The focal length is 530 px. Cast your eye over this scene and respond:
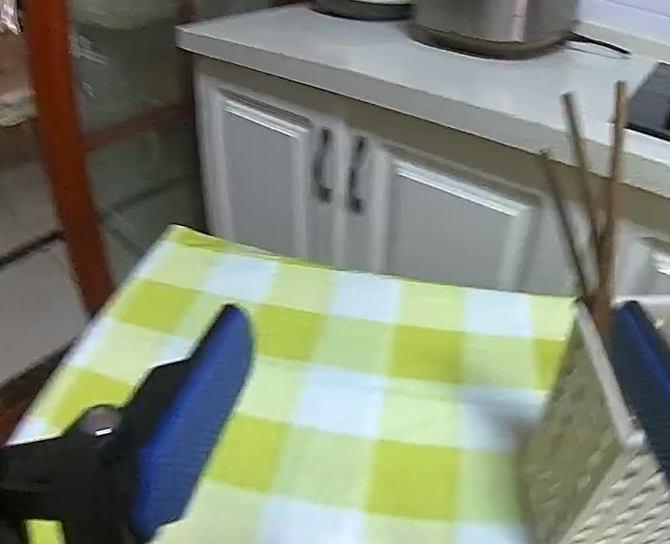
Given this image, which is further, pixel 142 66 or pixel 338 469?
pixel 142 66

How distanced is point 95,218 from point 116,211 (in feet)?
0.273

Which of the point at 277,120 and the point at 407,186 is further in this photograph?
the point at 277,120

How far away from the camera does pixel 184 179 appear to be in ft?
4.376

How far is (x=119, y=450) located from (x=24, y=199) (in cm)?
232.2

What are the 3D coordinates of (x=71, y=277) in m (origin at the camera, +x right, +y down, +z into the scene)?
(-0.882, 0.053, 1.637)

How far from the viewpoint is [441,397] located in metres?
0.375

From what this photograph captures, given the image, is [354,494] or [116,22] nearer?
[354,494]

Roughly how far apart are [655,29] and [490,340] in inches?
34.86

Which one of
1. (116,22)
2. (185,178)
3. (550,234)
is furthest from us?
(185,178)

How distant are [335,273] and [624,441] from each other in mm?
339

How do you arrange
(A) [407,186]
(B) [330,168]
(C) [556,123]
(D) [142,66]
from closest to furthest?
(C) [556,123] < (A) [407,186] < (B) [330,168] < (D) [142,66]

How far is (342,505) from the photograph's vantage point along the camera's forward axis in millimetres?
307

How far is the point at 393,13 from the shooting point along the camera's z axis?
0.951 m

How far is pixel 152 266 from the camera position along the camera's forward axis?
48.8cm

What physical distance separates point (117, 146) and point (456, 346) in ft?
3.145

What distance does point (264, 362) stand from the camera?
40.1 centimetres

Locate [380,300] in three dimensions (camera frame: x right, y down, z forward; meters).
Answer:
(0.038, 0.024, 0.459)

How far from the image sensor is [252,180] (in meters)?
1.001

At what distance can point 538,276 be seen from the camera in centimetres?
69.1

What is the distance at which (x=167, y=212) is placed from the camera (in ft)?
4.377

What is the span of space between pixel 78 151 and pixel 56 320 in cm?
71.0

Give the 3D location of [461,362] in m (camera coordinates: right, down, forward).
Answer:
(0.094, 0.071, 0.400)
